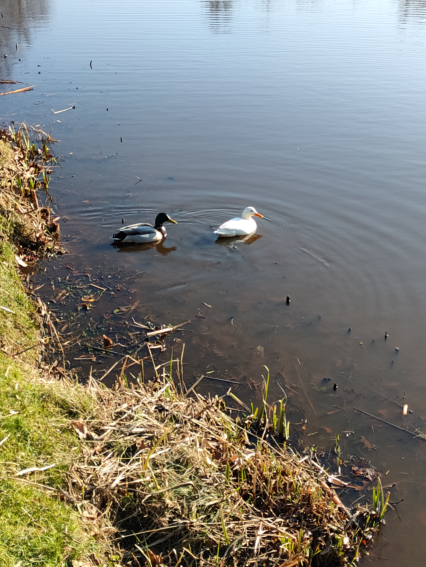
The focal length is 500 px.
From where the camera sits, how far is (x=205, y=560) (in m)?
3.48

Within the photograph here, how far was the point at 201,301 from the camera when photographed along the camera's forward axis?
7.44 metres

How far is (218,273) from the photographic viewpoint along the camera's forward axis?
8266 millimetres

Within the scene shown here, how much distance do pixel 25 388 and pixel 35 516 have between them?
122 centimetres

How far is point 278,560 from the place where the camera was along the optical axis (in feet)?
11.8

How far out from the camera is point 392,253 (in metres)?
8.65

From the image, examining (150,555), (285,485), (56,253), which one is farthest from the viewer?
(56,253)

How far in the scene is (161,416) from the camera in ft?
14.1

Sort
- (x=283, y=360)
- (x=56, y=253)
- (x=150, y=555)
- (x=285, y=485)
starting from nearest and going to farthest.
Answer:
(x=150, y=555) → (x=285, y=485) → (x=283, y=360) → (x=56, y=253)

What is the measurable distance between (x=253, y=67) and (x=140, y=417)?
18738 millimetres

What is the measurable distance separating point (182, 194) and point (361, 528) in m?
7.84

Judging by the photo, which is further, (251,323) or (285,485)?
(251,323)

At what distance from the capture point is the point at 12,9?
3005 centimetres

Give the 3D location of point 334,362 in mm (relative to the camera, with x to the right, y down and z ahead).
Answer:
(1530, 993, 6286)

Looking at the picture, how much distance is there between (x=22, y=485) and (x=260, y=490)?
73.5 inches

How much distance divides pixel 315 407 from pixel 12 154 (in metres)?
7.27

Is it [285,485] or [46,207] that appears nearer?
[285,485]

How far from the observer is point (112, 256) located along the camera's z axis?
28.3 ft

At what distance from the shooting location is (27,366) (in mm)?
4872

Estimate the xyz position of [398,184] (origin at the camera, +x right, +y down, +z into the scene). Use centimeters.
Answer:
(409, -220, 1102)

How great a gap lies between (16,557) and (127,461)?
1095 millimetres

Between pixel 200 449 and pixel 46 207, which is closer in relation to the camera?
pixel 200 449

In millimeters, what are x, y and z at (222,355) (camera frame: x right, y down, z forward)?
(118, 913, 6316)
